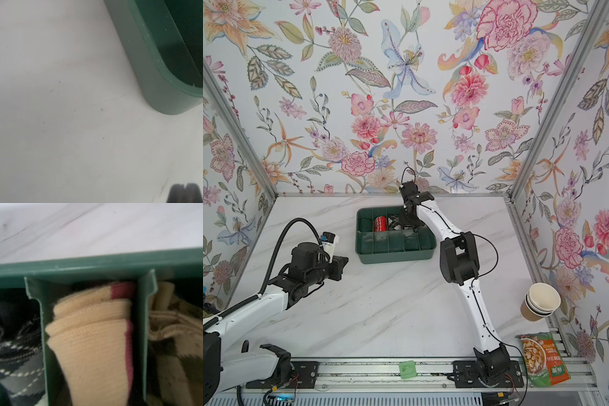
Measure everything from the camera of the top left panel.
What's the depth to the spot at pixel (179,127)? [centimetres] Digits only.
21.8

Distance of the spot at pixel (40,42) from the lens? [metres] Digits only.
0.237

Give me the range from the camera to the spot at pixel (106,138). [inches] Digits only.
8.5

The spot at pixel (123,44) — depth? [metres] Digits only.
0.229

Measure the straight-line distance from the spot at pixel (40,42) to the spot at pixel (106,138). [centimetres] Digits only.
9.0

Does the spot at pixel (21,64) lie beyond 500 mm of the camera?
no

